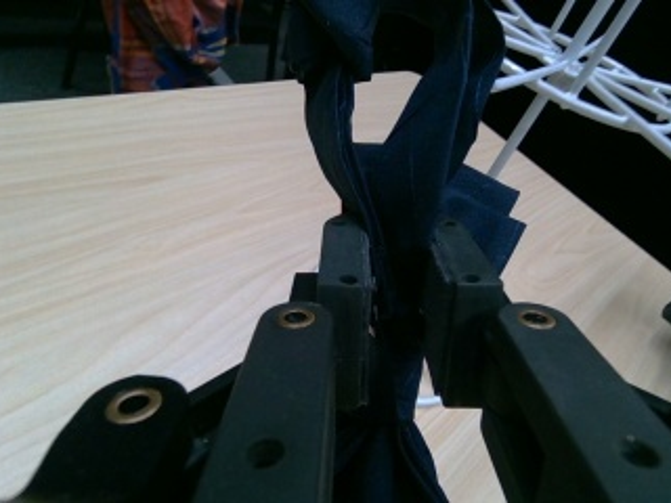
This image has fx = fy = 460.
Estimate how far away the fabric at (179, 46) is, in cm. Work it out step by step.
Physical span ≈ 22.7 cm
Edge pixels: (112, 46), (225, 46)
Span in pixels = 225 - 112 = 113 px
Depth = focal length · physical span / span in pixels = 460 · 22.7 / 113 = 92.4 cm
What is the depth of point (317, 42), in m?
0.098
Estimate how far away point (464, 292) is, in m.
0.082
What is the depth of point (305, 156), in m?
0.437
